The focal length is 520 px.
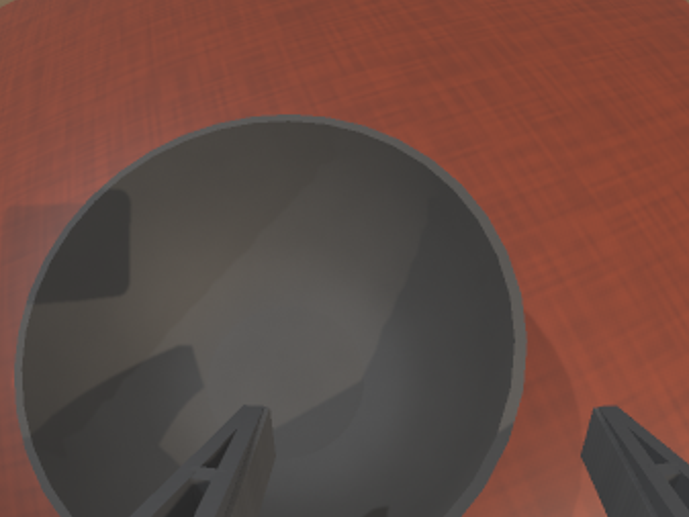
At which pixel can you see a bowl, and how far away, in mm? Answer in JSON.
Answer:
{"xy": [289, 319], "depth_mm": 184}

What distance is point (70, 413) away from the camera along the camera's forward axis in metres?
0.138

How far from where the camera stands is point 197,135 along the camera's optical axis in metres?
0.160

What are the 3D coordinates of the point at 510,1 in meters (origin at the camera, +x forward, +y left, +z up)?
(0.274, -0.098, 0.154)

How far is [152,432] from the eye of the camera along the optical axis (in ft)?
0.519

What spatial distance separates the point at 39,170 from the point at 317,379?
0.189m

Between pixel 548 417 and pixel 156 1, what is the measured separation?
0.339m

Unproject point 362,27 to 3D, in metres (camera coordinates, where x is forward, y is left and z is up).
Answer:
(0.269, -0.009, 0.128)

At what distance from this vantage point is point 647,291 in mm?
178

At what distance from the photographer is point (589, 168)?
0.209m

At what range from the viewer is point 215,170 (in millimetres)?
172

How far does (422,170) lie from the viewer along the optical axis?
148 millimetres

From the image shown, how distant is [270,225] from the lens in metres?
0.186

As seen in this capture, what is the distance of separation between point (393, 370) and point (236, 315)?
60mm
